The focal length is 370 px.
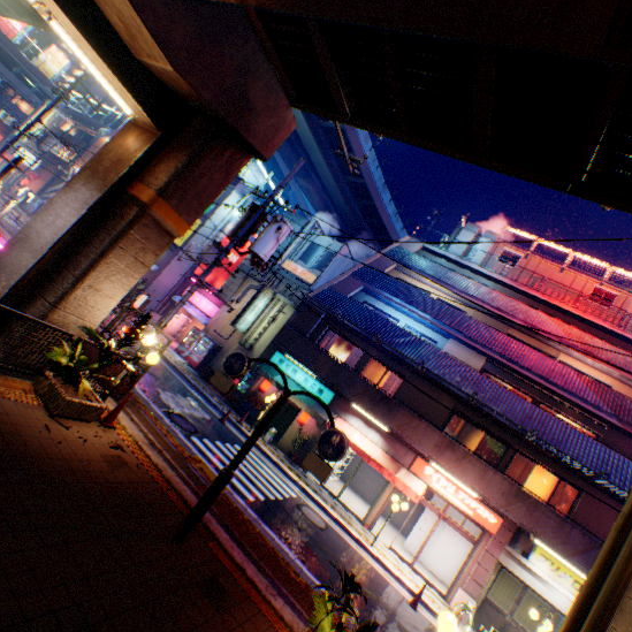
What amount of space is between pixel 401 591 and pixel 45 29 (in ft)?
93.5

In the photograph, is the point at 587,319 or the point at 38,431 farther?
the point at 587,319

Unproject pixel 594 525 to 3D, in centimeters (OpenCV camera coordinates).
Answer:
(1102, 826, 1422)

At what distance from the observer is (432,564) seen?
17.9 metres

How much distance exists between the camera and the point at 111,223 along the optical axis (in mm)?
9037

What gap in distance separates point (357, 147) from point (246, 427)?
98.6ft

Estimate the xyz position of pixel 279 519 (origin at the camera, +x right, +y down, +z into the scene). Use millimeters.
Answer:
(-1121, 6339, 11627)

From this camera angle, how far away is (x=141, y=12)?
21.4ft

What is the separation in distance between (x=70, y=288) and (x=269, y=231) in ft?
20.7

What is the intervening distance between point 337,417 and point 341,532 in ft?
17.2

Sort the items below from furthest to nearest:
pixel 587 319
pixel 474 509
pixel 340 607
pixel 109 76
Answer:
pixel 587 319
pixel 474 509
pixel 109 76
pixel 340 607

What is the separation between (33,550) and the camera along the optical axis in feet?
15.1

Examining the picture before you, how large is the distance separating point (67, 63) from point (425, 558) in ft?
256

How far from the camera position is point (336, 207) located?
46666mm

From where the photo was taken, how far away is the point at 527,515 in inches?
550

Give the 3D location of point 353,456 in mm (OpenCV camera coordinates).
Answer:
(2495, 9020, 23756)

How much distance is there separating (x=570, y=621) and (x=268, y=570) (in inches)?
228

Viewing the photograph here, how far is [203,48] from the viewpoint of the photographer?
298 inches

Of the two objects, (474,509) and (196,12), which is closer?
(196,12)

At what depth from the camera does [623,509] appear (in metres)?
4.78

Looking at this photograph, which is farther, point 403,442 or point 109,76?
point 403,442

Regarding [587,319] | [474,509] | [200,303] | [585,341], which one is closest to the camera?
[474,509]

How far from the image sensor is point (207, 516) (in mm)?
7916
